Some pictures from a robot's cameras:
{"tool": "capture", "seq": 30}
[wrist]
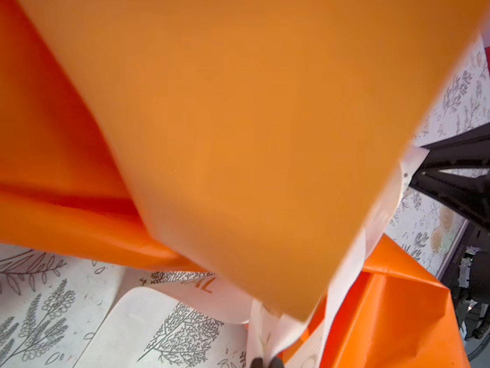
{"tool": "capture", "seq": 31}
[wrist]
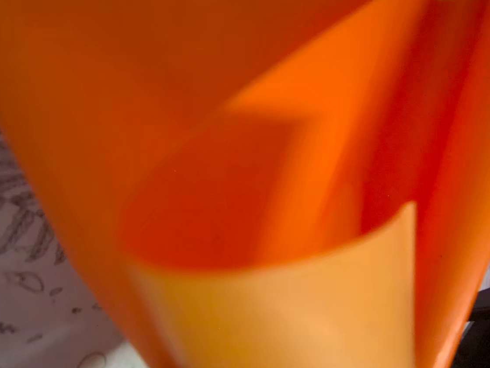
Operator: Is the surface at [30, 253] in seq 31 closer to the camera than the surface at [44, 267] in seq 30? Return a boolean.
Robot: true
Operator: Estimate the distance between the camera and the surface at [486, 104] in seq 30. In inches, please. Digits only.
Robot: 17.2
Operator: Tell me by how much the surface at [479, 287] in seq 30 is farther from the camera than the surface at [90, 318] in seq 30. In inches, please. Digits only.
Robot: 7.4
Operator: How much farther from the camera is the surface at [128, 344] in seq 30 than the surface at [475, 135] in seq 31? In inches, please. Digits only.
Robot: 3.0
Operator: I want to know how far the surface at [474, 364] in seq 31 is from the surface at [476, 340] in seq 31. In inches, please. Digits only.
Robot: 0.7
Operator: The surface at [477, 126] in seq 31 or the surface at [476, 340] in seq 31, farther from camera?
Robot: surface at [476, 340] in seq 31
